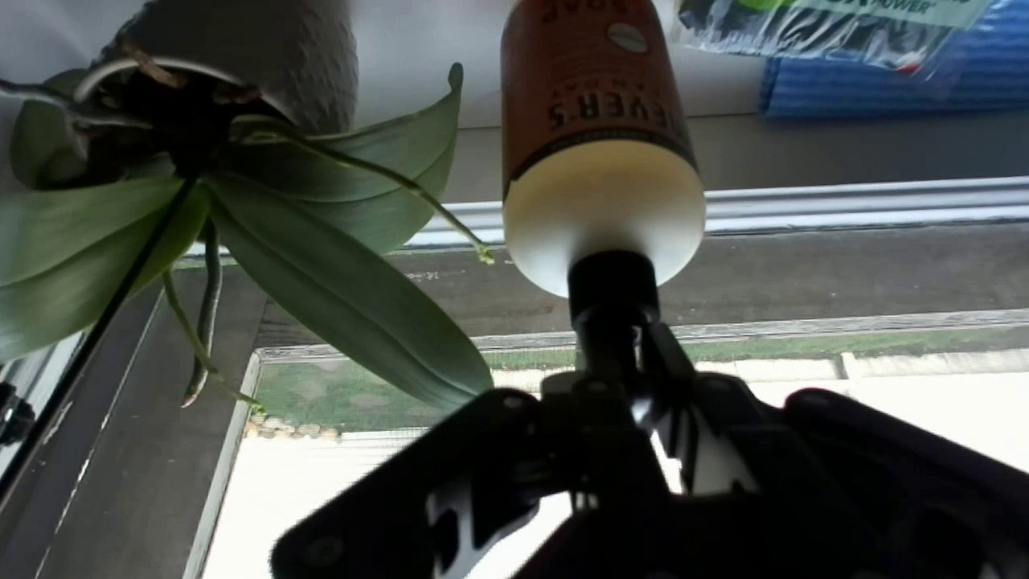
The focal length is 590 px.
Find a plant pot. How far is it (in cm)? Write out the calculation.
Location: (273, 45)
Edge pixels: (92, 66), (357, 66)
Size in the image = 357 − 92 = 265 px
True size ≈ 9.2 cm
Depth = focal length × true size / size in the image = 590 × 9.2 / 265 = 20.5 cm
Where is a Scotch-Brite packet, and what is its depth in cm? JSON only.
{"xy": [884, 33], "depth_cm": 24.9}
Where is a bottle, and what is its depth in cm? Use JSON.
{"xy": [601, 182], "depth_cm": 15.9}
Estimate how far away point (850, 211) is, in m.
0.29
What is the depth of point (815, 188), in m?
0.28
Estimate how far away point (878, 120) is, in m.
0.30
